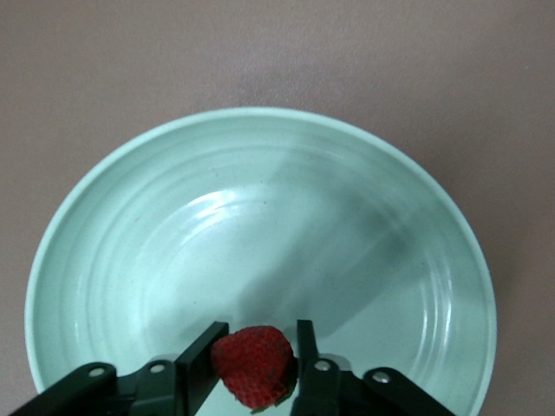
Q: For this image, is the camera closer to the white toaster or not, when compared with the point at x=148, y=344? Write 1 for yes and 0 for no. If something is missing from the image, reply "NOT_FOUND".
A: NOT_FOUND
Q: Is the red strawberry nearer to the point the photo was taken from than the point at x=313, y=257? Write 1 for yes and 0 for no. If something is missing from the image, reply "NOT_FOUND".
A: 1
